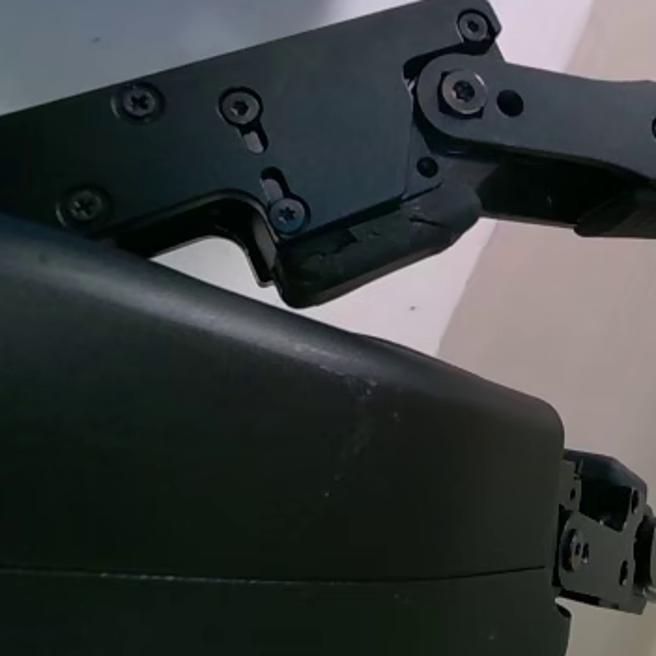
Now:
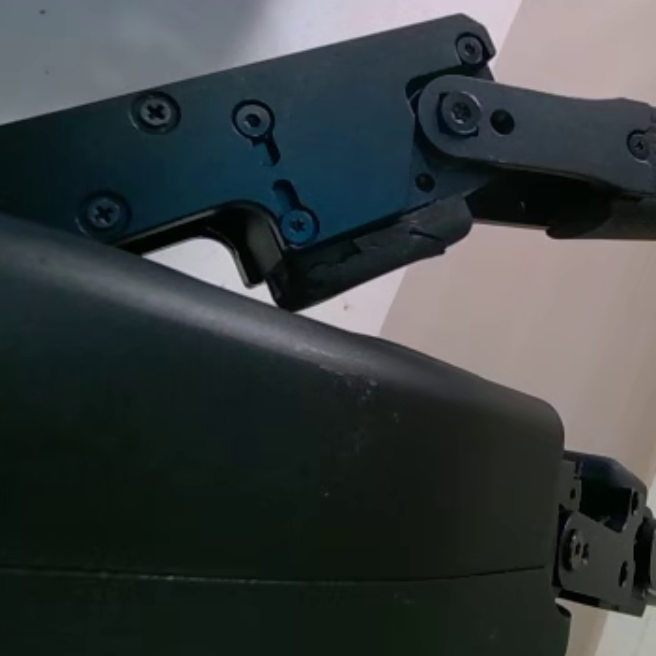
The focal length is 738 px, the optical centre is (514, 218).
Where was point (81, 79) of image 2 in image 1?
hidden
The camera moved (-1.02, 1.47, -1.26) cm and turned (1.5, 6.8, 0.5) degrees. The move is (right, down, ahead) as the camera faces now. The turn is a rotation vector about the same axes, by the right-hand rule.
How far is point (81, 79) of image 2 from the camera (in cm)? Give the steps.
Same point in image 1: hidden, so can't triangulate
Estimated depth ≈ 24.4 cm
